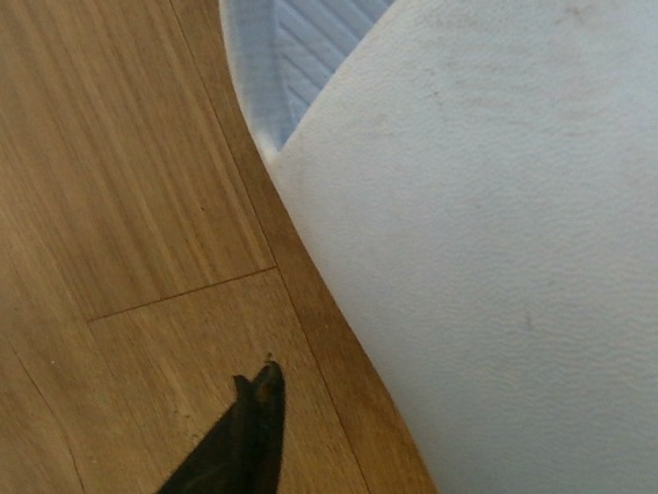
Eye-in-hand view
* **camera-to-surface at column 213, row 377 distance (metres):** 0.171
* **camera-to-surface at column 152, row 7 distance (metres):** 0.139
* **camera-to-surface at column 64, row 14 distance (metres):** 0.148
* **camera-to-surface at column 235, row 358 distance (metres):** 0.164
* **camera-to-surface at column 441, row 86 distance (metres):** 0.071
* **camera-to-surface at column 133, row 406 distance (metres):** 0.193
